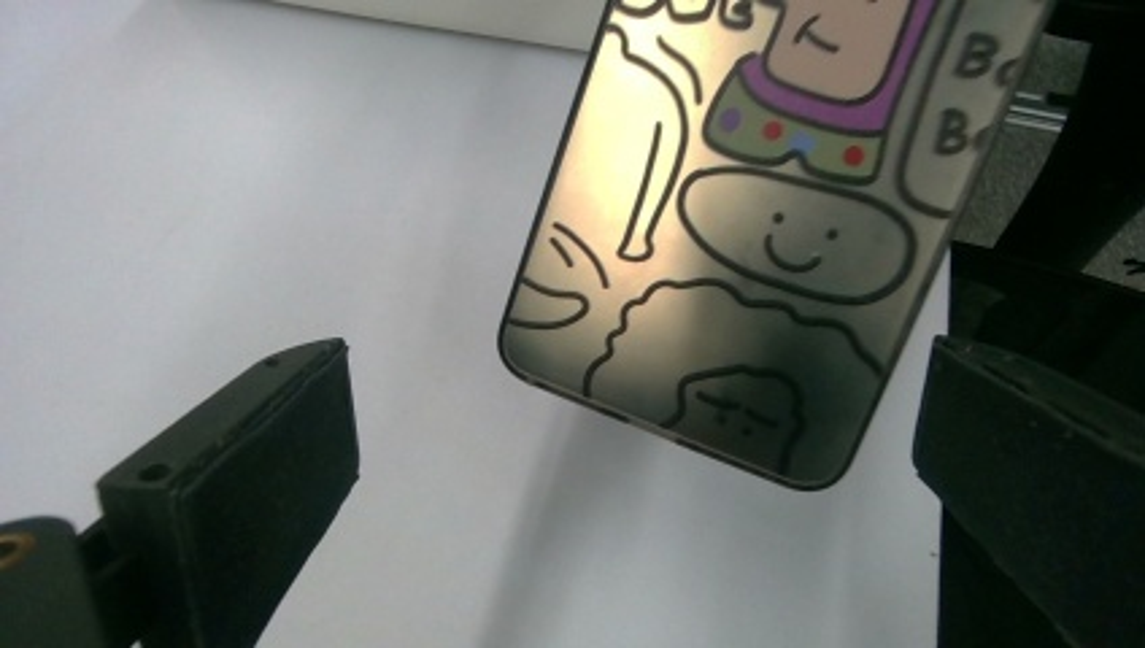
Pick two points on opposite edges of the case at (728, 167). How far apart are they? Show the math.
Real size ≈ 7.7 cm
Edges: (574, 107), (941, 252)
Size in pixels = √((941 − 574)² + (252 − 107)²) = 395 px
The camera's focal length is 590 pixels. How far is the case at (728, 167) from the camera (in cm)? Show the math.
Distance from the camera = focal length × real size ÷ size in pixels = 590 × 7.7 ÷ 395 = 11.5 cm
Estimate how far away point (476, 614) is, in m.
0.163
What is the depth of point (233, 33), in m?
0.273
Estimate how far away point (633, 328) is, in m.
0.125
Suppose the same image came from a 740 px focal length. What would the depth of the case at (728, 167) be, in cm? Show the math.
Distance from the camera = focal length × real size ÷ size in pixels = 740 × 7.7 ÷ 395 = 14.4 cm
